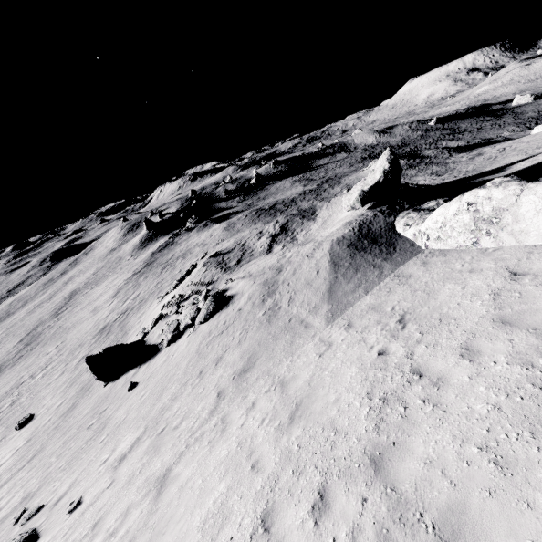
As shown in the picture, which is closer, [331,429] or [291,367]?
[331,429]

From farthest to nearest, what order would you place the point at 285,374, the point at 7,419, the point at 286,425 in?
the point at 7,419
the point at 285,374
the point at 286,425

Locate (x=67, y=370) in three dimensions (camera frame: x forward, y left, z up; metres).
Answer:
(29.40, 20.31, -9.88)

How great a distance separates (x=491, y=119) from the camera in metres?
78.1

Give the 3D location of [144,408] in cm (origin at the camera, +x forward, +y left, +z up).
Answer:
(1327, 569, -617)

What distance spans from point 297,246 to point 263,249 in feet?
16.2

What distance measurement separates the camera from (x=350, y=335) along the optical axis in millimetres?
9590

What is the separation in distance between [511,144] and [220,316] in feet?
124

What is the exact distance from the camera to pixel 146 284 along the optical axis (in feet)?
138

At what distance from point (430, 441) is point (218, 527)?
4245mm

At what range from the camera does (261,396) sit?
9.23 metres

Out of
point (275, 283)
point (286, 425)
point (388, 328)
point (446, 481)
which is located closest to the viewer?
point (446, 481)

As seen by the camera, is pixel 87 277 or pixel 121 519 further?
pixel 87 277

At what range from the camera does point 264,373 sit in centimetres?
1047

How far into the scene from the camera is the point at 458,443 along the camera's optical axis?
4.56 metres

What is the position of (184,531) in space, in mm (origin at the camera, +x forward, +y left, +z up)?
(6065, 1759, -5300)

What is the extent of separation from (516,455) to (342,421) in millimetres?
3069

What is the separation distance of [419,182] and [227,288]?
2725cm

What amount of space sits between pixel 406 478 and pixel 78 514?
10096mm

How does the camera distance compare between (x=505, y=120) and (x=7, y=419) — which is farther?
(x=505, y=120)

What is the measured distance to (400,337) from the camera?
26.2 ft

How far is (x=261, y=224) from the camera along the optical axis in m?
44.1

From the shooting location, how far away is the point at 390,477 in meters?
4.68
